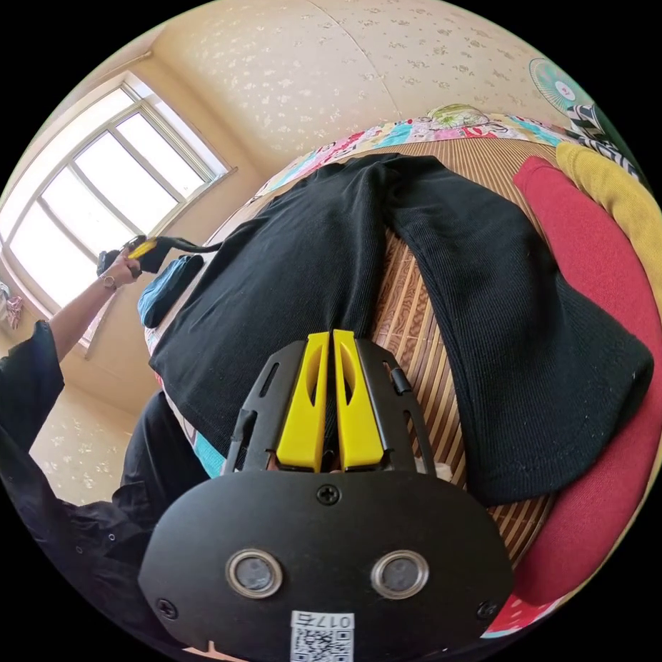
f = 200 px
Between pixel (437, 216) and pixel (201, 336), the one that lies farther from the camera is pixel (201, 336).
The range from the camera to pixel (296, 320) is 21.9 cm.
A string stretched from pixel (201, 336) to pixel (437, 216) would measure 39.8 cm.
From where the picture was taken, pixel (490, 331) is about 11.1 cm away.
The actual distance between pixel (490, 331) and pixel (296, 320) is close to 18.2 cm.
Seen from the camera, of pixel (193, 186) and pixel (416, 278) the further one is pixel (193, 186).
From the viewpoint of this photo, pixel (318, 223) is 31.3 cm away.
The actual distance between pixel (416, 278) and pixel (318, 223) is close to 20.5 cm.
